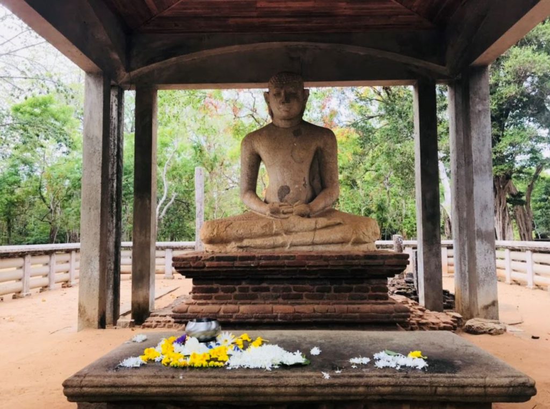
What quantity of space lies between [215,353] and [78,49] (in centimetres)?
451

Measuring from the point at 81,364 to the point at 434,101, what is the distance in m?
5.92

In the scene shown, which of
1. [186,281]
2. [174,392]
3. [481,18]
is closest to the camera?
[174,392]

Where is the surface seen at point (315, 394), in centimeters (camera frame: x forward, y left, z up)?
(218, -21, -98)

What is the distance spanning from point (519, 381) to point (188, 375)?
5.77ft

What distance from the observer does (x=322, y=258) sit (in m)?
4.25

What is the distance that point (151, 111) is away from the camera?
6.56 m

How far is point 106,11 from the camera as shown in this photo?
564 cm

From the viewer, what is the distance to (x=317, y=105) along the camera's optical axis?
1622cm

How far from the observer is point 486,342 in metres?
5.14

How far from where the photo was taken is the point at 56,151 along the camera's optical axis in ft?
60.4

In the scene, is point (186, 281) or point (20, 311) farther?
point (186, 281)

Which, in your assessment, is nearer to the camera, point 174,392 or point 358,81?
point 174,392

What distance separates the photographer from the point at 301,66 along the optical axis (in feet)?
21.4

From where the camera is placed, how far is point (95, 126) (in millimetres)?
6062

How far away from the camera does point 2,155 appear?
15.5 m

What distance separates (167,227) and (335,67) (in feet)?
52.1

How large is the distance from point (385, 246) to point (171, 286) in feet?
22.9

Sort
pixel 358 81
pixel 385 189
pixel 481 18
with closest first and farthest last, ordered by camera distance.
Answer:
pixel 481 18 < pixel 358 81 < pixel 385 189

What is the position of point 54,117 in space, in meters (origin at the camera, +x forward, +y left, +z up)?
(15.73, 8.26, 3.24)

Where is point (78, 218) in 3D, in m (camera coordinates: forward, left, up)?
(19.47, 9.10, -0.65)

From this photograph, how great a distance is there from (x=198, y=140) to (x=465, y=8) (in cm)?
1375
